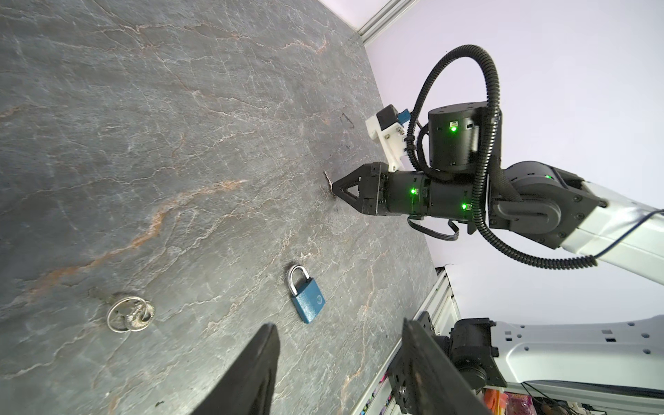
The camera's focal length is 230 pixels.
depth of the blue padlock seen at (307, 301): 28.1 cm
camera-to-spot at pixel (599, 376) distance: 28.5 cm
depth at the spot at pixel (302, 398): 25.7 cm
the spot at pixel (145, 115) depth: 21.6 cm
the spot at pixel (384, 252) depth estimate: 46.8 cm
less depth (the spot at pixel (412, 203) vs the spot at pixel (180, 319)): The spot at pixel (180, 319)
